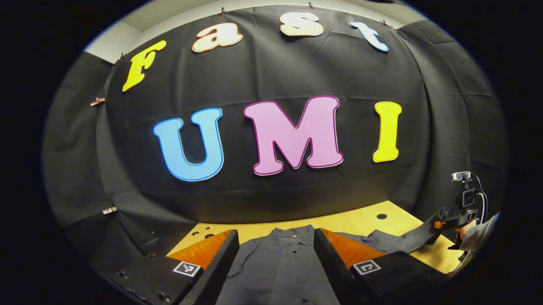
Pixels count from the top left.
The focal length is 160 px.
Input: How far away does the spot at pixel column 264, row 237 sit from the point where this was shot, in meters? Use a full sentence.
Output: The camera sees the spot at pixel column 264, row 237 at a depth of 0.593 meters.
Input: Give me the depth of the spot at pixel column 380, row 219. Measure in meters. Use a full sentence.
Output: In camera coordinates, the spot at pixel column 380, row 219 has a depth of 0.536 meters.
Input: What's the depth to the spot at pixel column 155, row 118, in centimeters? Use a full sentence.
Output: In this image, the depth of the spot at pixel column 155, row 118 is roughly 55.4 centimeters.
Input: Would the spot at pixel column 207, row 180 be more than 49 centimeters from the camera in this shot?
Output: Yep
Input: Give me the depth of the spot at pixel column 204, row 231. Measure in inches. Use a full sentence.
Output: The spot at pixel column 204, row 231 appears at a camera distance of 26.5 inches.
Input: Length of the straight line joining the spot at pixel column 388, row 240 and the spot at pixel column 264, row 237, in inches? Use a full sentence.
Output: The segment joining the spot at pixel column 388, row 240 and the spot at pixel column 264, row 237 has a length of 21.2 inches.
